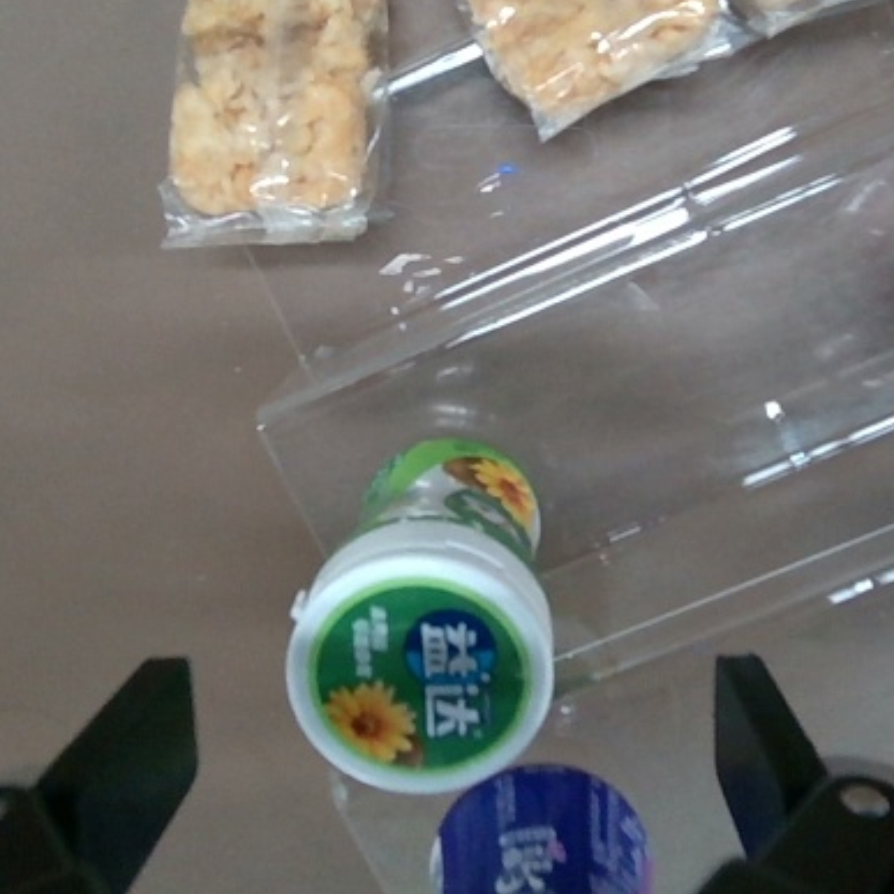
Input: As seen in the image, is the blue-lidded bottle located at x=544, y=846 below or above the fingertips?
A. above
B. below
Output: B
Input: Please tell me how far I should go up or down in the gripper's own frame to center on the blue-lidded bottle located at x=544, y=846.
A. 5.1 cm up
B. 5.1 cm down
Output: B
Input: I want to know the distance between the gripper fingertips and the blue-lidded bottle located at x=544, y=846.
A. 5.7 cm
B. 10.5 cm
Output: A
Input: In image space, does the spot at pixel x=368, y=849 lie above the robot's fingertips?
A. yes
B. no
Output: B
